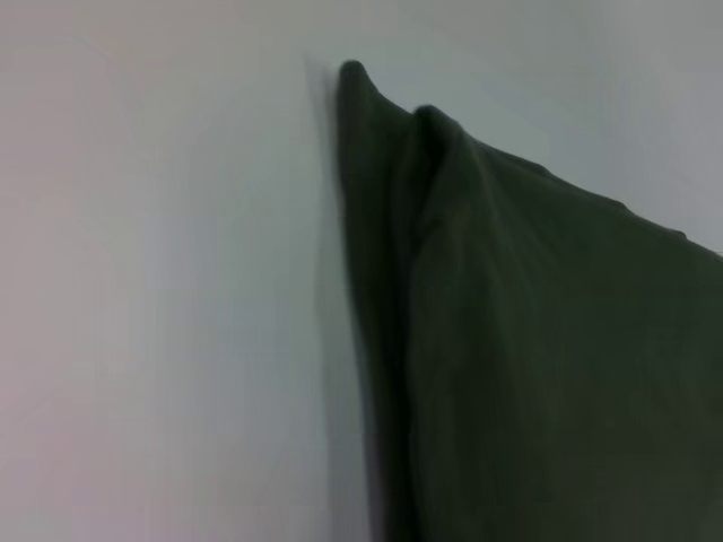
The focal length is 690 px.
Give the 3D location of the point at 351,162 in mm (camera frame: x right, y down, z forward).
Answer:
(-1, -44, 270)

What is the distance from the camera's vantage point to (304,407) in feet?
0.677

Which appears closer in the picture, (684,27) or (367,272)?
(367,272)

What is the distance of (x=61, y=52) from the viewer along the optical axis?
0.213 metres

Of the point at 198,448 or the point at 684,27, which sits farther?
the point at 684,27

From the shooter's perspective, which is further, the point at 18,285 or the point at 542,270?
the point at 542,270

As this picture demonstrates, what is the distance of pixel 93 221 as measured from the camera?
0.630 ft

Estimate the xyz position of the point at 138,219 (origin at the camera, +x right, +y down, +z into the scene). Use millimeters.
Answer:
(-63, -16, 201)

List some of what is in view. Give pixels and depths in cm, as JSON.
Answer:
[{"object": "white counter", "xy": [159, 294], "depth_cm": 19.4}]

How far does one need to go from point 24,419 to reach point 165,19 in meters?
0.153

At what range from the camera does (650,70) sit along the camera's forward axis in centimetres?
55.6

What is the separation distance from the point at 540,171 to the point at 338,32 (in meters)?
0.129

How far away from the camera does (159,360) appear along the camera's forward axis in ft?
0.607

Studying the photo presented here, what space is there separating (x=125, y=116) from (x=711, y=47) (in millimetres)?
689

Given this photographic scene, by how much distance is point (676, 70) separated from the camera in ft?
1.972

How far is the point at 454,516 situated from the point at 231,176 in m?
0.132

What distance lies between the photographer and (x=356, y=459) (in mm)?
210

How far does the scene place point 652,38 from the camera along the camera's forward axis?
603 mm
